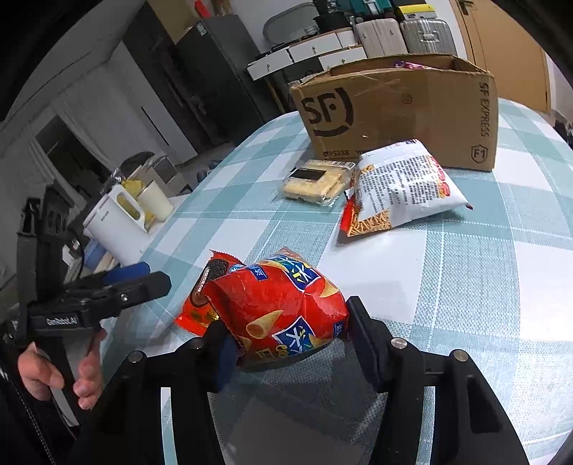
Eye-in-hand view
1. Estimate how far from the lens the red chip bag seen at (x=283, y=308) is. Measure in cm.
About 9.2 cm from the camera.
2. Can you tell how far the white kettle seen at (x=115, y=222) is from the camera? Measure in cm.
Estimated at 54.5 cm.
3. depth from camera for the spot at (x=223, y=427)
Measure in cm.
It's roughly 11.7 cm from the lens.
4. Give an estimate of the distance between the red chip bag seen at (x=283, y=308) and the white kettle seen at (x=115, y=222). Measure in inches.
About 30.0 in, straight-line.
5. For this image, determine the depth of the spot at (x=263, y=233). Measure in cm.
Roughly 24.3 cm from the viewpoint.
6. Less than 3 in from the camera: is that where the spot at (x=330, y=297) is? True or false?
False.
